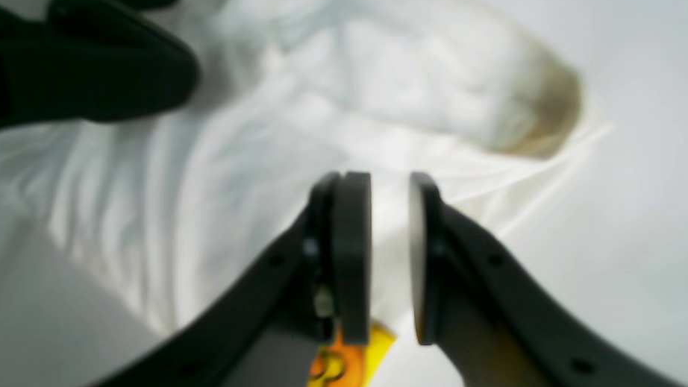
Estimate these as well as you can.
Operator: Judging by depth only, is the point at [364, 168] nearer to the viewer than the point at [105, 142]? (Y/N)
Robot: Y.
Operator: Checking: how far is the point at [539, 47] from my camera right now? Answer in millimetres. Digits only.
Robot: 239
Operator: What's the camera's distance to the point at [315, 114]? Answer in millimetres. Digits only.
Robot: 247
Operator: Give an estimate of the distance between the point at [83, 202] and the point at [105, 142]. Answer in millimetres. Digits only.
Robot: 39
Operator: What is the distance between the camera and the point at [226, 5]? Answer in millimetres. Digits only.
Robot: 287
